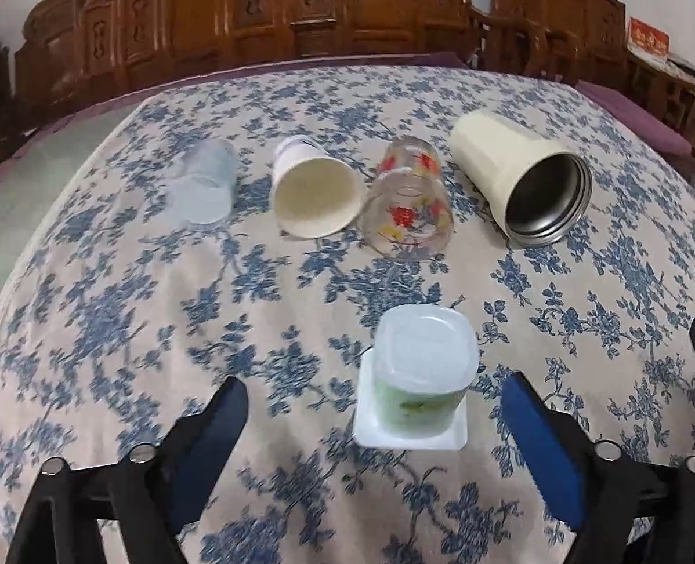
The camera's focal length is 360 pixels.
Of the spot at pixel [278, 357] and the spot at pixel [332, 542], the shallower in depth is the spot at pixel [332, 542].
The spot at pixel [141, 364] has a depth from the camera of 21.2 cm.
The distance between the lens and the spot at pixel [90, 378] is 20.3 cm.
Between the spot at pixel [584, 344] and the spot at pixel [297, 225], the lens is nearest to the spot at pixel [584, 344].
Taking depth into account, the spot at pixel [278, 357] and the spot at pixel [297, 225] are 11.1 cm apart.
